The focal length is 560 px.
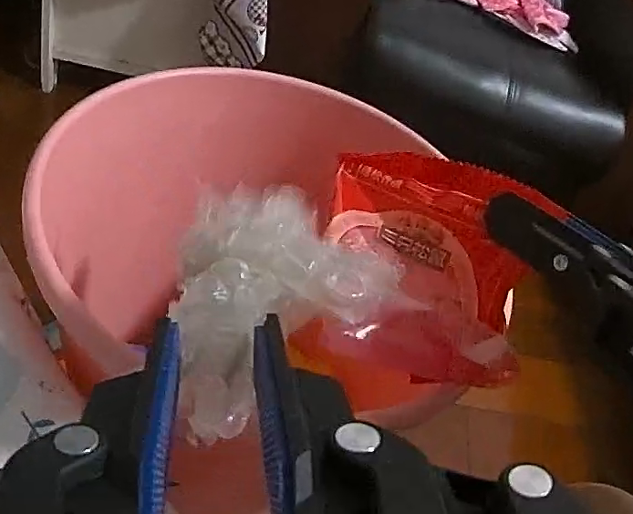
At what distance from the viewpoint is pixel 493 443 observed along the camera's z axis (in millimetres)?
815

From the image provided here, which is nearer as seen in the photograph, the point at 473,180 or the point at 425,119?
the point at 473,180

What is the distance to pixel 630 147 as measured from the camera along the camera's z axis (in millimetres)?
965

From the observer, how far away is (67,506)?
0.067 metres

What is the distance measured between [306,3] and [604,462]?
916 millimetres

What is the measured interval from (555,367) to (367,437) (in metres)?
0.991

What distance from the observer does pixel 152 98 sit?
282 millimetres

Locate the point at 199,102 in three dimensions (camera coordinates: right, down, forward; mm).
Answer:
(-65, -87, 305)

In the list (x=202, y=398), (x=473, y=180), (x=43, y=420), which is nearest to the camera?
(x=202, y=398)

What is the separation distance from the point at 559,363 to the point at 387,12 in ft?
2.275

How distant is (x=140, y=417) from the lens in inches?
3.29

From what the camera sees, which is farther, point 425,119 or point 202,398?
point 425,119

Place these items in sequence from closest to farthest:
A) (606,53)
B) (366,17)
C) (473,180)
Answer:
(473,180) < (366,17) < (606,53)

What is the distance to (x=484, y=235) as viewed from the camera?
0.664ft

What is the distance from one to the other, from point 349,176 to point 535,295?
3.134 ft

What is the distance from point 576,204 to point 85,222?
105.1cm

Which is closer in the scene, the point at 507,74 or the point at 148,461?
the point at 148,461

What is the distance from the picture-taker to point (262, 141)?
33.7 cm

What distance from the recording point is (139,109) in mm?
278

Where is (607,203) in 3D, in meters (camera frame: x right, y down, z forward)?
(0.617, -0.093, 1.067)

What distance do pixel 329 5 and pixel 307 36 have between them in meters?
0.068

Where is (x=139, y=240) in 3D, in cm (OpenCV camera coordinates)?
(-10.7, -0.9, 32.9)

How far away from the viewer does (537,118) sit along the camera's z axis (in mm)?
913
